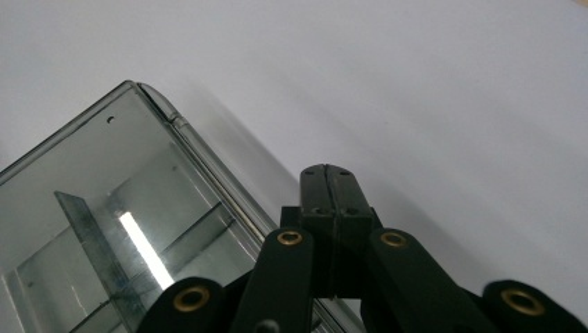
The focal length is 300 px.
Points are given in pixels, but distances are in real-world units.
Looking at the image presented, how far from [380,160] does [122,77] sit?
175 mm

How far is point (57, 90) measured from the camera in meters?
0.205

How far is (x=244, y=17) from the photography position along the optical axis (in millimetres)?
204

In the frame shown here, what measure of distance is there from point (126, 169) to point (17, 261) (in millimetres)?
70

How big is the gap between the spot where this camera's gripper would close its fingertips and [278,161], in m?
0.052

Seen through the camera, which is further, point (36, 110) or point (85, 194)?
point (36, 110)

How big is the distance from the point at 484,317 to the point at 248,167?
12.8cm

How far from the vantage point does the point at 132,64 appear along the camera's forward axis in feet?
0.667

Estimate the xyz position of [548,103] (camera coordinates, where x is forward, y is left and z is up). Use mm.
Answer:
(151, -129, 32)

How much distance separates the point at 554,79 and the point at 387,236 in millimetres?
153

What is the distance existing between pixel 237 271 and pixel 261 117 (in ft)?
0.277

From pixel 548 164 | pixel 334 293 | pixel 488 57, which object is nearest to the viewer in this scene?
pixel 334 293

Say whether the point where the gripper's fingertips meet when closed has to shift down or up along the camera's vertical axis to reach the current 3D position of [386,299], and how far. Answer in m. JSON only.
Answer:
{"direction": "down", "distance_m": 0.019}

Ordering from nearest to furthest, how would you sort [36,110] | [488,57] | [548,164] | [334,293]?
[334,293] → [548,164] → [488,57] → [36,110]

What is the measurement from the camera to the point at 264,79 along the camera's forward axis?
0.597 feet

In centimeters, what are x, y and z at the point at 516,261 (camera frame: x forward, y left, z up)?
(12.7, -9.5, -4.0)

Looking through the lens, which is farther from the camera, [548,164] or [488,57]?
[488,57]

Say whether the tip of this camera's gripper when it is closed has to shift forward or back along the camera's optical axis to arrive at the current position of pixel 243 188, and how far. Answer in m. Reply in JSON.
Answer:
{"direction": "forward", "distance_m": 0.045}

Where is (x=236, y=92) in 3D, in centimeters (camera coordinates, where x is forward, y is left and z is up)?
(18.1, 3.4, 4.5)

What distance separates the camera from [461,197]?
14.0 centimetres

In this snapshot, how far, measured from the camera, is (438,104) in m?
0.159

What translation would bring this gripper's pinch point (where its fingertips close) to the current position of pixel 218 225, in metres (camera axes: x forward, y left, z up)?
(0.038, 0.046, -0.023)

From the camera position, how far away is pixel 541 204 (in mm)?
134

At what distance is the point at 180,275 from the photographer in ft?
0.438

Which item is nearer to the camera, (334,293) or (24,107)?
(334,293)

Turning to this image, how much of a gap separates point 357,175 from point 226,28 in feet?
0.442

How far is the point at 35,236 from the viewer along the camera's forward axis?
0.162 metres
